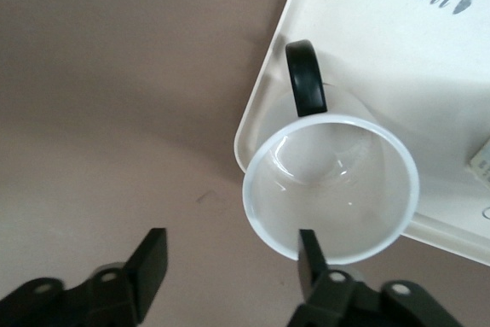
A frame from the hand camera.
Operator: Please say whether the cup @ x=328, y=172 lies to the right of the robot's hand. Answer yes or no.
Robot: Yes
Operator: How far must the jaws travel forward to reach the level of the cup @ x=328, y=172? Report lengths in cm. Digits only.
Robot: 10.8
